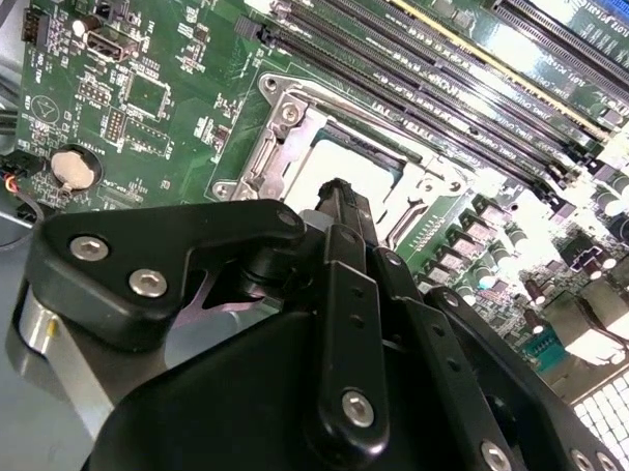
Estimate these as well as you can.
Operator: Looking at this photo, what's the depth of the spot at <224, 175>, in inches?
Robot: Around 7.7 in.
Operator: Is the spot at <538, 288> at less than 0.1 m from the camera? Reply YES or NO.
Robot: NO
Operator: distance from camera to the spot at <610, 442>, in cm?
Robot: 19.4 cm or so.
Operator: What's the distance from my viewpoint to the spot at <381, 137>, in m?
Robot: Roughly 0.179 m.
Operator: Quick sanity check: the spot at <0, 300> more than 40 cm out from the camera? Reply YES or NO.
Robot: NO
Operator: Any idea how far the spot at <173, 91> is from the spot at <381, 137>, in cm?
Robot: Just about 9.2 cm.
